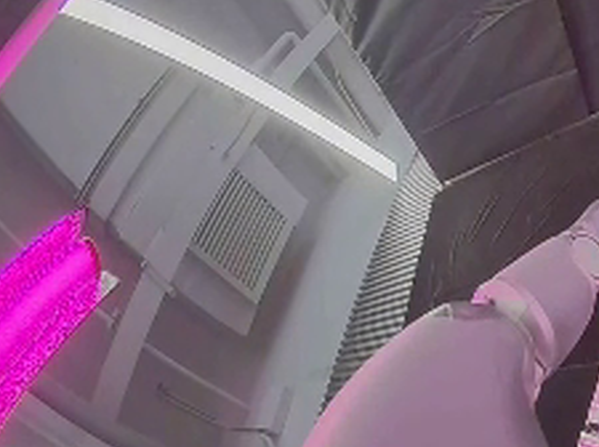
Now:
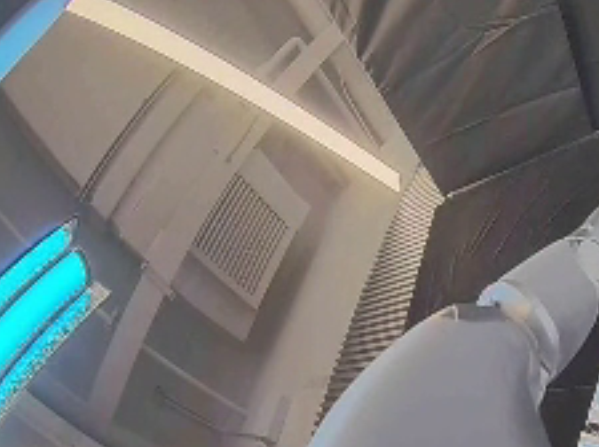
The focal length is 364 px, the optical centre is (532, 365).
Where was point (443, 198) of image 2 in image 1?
[441, 185]
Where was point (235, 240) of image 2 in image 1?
[234, 236]
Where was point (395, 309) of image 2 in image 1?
[395, 298]
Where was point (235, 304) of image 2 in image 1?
[236, 299]
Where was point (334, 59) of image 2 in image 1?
[328, 52]
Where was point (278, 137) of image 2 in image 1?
[274, 130]
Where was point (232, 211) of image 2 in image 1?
[231, 207]
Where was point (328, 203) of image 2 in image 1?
[326, 196]
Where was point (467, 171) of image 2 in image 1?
[464, 158]
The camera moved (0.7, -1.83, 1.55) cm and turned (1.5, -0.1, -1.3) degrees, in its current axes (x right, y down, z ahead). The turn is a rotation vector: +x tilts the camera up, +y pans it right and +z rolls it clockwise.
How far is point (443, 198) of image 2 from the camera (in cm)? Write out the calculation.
Same point in image 1: (441, 185)
Lens distortion: too large to triangulate
Depth by eye ≈ 160.9 cm
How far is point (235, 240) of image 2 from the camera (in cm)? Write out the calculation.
Same point in image 1: (234, 236)
Lens distortion: too large to triangulate
Depth by eye ≈ 162.4 cm
